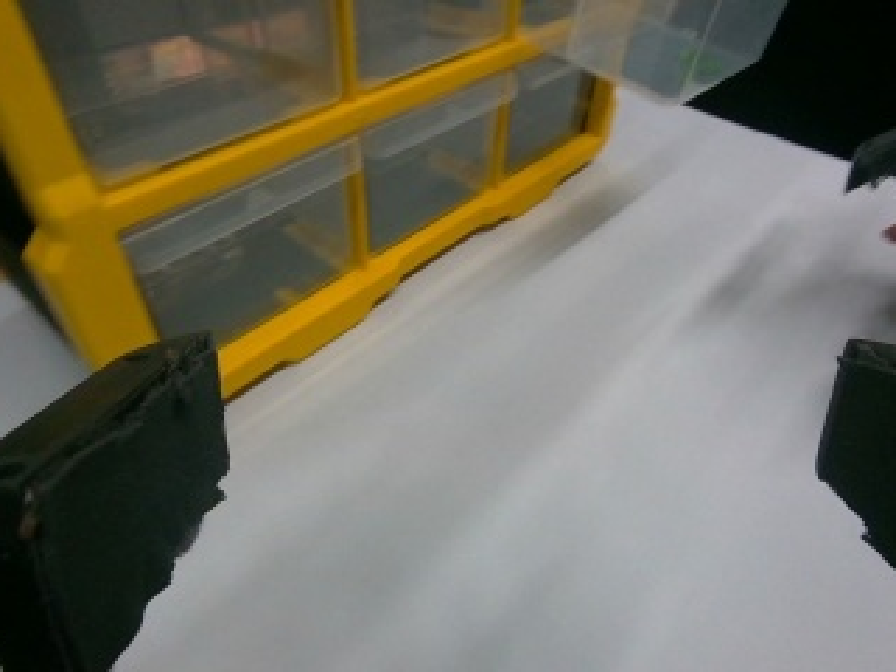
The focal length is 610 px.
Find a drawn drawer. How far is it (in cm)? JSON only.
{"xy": [676, 43], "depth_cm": 28.9}
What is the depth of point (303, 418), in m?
0.294
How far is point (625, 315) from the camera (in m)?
0.364
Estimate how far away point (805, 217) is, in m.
0.453
